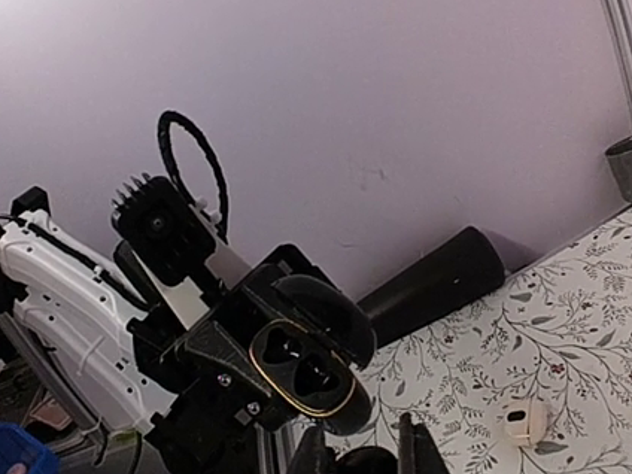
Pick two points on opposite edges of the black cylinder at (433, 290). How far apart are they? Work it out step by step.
Actual size ≈ 8.6 cm
Endpoints: (417, 261), (446, 315)
Size in pixels = √((446 - 417)² + (315 - 261)²) = 61 px
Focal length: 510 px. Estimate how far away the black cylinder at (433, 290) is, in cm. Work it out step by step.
Depth = focal length × actual size / size in pixels = 510 × 8.6 / 61 = 71.9 cm
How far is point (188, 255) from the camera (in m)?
0.24
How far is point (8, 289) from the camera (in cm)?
42.1
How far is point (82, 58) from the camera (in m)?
0.57
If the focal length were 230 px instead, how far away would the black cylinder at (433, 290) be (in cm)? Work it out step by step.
Depth = focal length × actual size / size in pixels = 230 × 8.6 / 61 = 32.4 cm
